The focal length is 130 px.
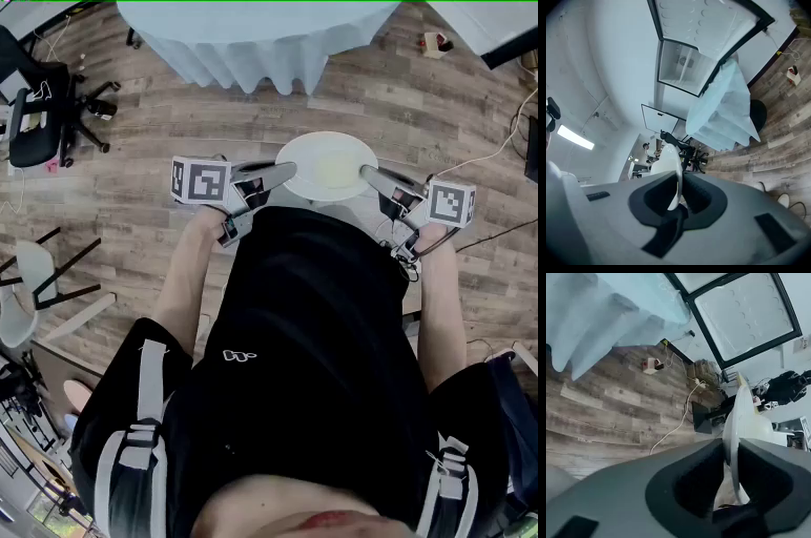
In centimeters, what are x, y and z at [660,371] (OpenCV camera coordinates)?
(-19.5, -34.4, 143.7)

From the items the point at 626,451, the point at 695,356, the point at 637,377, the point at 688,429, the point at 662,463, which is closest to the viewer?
the point at 662,463

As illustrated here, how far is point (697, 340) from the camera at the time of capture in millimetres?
1573

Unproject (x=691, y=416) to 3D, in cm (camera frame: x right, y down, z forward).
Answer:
(15.1, 12.6, 162.2)

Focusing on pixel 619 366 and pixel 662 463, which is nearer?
pixel 662 463

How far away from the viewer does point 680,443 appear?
4.399ft

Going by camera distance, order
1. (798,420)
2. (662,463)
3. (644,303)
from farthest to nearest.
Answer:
(644,303) → (798,420) → (662,463)

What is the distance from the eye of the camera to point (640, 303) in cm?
30.2

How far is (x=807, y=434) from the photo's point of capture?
200mm

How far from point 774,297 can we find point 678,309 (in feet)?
1.390

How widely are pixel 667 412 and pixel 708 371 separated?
0.838 metres

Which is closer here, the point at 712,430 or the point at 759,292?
the point at 759,292

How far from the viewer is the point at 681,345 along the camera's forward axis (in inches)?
65.50

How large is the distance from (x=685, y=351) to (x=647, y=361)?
2.350 feet

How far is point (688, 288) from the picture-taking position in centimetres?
49.9

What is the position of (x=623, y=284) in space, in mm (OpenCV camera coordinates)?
(-160, -267, 256)

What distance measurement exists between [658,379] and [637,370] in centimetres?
25.0

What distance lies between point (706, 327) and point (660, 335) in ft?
0.744

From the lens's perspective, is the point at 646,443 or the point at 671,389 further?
the point at 671,389

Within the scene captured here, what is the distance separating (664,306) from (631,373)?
0.827m

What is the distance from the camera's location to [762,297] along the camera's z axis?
0.366 metres

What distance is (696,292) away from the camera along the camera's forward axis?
0.481m

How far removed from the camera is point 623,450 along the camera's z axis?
0.930 meters
